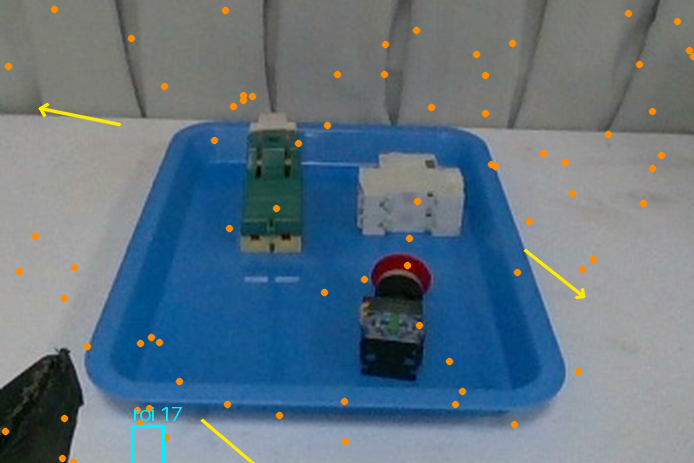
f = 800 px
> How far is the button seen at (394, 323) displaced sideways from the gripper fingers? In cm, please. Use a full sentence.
With respect to the gripper tips, the lateral displacement of the button seen at (394, 323) is 3.5 centimetres to the right.
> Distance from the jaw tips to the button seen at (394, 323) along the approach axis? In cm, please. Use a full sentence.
The gripper's remaining advance to be level with the button seen at (394, 323) is 28.6 centimetres.
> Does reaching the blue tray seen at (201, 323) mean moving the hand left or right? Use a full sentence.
In this image, the blue tray seen at (201, 323) sits on the gripper's left.
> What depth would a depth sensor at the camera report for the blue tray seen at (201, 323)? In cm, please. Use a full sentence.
The image puts the blue tray seen at (201, 323) at a depth of 51.5 centimetres.
